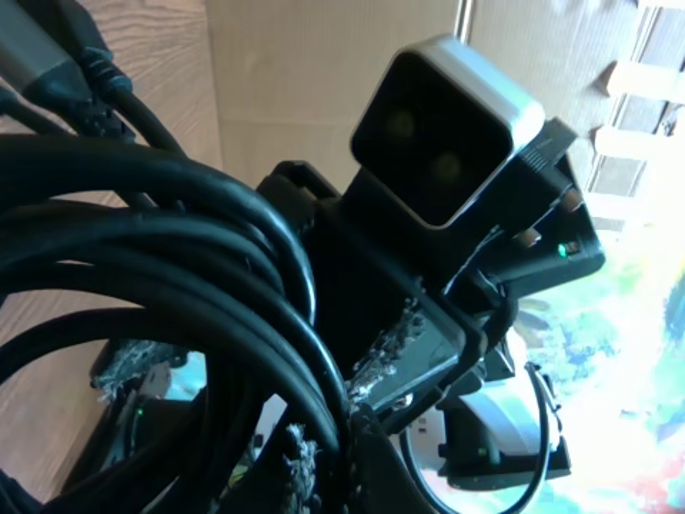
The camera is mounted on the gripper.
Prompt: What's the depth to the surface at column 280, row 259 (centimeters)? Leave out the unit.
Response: 9.3

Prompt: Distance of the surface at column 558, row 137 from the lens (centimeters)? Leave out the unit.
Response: 13.1

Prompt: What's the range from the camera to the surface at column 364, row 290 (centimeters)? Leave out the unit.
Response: 15.5

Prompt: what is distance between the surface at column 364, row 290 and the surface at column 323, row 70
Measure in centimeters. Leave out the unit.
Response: 72.9

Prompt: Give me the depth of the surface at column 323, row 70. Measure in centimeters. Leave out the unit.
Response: 80.2

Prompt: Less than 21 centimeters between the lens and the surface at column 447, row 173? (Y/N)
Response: Y.

